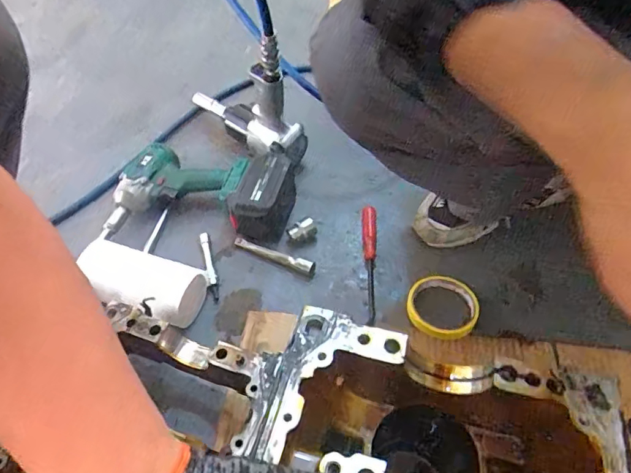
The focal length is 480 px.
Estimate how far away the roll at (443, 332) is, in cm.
61.8
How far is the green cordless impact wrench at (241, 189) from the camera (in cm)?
72.2
